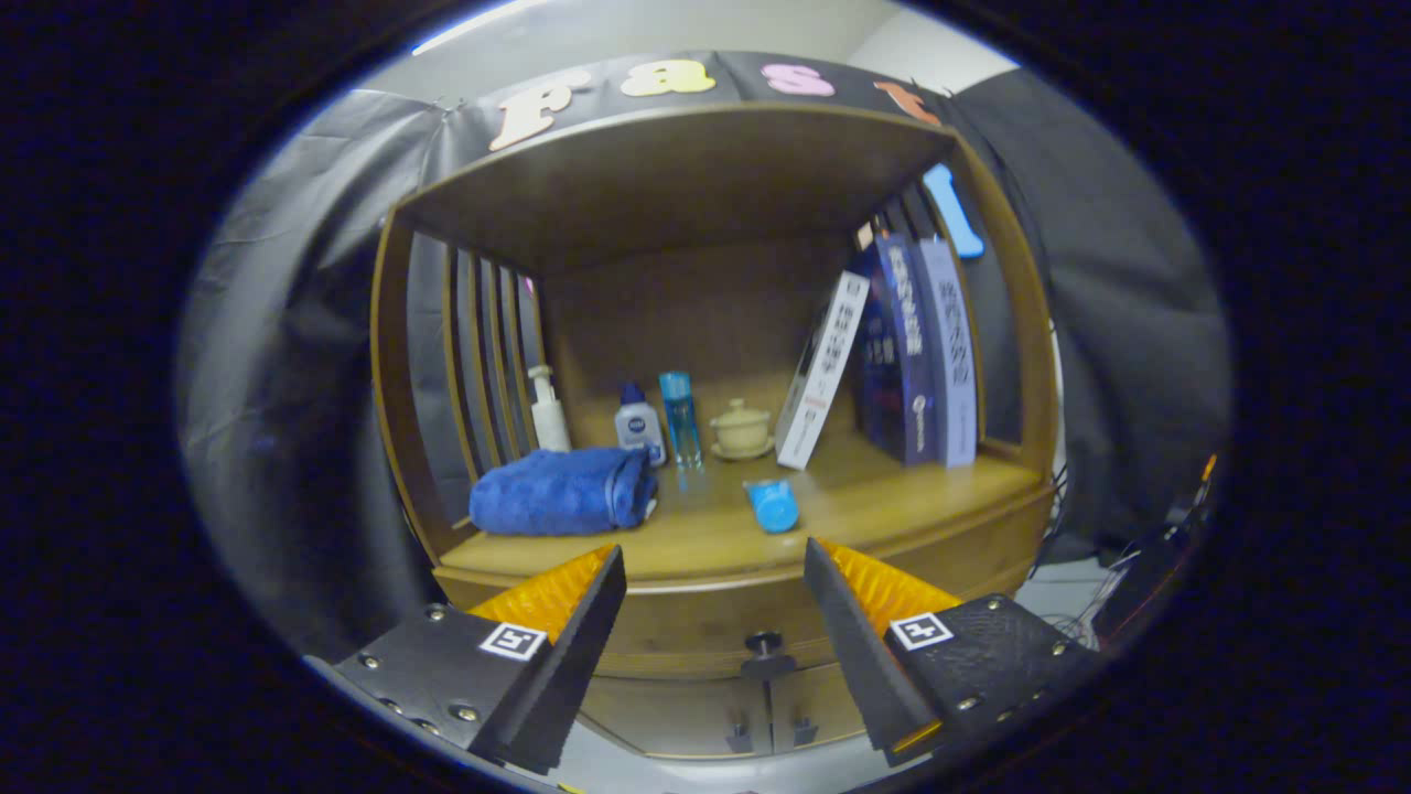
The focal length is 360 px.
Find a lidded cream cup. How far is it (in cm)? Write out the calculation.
Position in the image: (740, 429)
Edge pixels: (712, 430), (772, 427)
Size in pixels = √((772 - 712)² + (430 - 427)²) = 60 px
Real size ≈ 7.5 cm
Distance = focal length × real size / size in pixels = 360 × 7.5 / 60 = 45.0 cm
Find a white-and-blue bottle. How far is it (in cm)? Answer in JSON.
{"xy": [638, 425], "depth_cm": 47.6}
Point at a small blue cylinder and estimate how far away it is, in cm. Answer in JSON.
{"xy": [773, 505], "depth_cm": 25.0}
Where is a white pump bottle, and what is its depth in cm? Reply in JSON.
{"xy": [548, 410], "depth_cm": 44.4}
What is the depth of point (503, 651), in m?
0.054
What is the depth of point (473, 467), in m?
0.306
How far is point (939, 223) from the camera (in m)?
0.279
